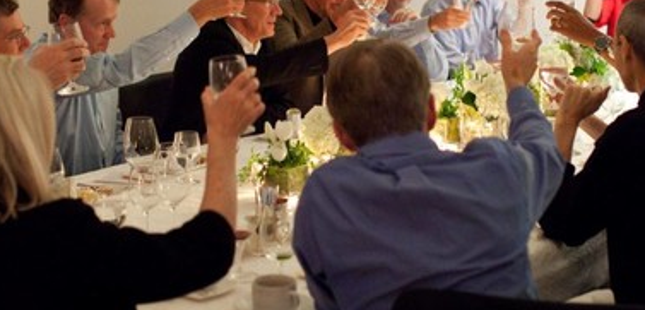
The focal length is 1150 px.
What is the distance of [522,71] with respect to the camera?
256 cm

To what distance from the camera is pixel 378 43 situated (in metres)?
2.14

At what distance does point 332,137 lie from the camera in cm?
317

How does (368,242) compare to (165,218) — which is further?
(165,218)

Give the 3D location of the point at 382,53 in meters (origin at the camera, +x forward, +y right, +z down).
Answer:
(2.10, 0.11, -0.18)

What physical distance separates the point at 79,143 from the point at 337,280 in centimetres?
201

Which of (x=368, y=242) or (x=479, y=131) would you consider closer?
(x=368, y=242)

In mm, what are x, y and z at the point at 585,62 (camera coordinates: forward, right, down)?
(4331, 990, -347)

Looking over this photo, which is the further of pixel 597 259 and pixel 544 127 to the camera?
pixel 597 259

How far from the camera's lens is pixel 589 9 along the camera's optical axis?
678cm

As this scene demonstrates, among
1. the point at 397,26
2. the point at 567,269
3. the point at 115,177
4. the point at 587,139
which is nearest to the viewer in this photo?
the point at 567,269

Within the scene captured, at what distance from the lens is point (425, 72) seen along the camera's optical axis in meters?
2.14

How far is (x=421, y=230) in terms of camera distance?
2014 millimetres

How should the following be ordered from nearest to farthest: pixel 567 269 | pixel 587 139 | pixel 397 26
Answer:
1. pixel 567 269
2. pixel 587 139
3. pixel 397 26

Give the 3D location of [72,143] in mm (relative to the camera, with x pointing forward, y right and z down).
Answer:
(3854, -835, -40)

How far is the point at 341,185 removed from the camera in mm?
2023

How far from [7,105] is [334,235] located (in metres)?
0.60

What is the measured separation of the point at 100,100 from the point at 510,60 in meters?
1.82

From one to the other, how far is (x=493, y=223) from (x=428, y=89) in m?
0.28

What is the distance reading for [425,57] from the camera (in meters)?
5.19

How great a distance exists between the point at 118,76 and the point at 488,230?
1.96m

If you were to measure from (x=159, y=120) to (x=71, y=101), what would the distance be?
48.1 inches

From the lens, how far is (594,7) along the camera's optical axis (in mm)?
6750
